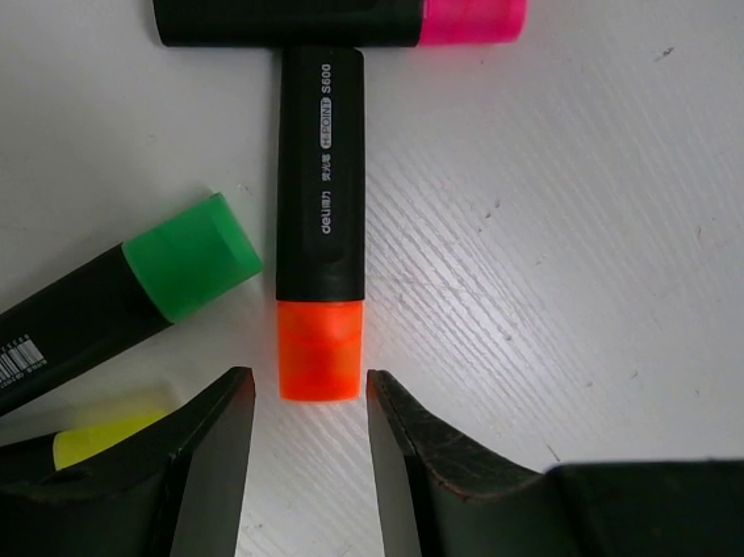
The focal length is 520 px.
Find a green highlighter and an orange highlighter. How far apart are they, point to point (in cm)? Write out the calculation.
Green highlighter: pixel (75, 315), depth ≈ 14.3 cm
Orange highlighter: pixel (322, 197), depth ≈ 15.0 cm
Gap in the image plane ≈ 7.7 cm
Depth gap = 15.0 − 14.3 = 0.7 cm
Straight-line distance = √(gap in the image plane² + depth gap²) = √(7.7² + 0.7²) = 7.7 cm
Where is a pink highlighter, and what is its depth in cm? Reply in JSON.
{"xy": [338, 21], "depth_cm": 14.1}
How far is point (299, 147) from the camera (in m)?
0.148
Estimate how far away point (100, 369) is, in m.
0.160
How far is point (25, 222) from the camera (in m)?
0.149
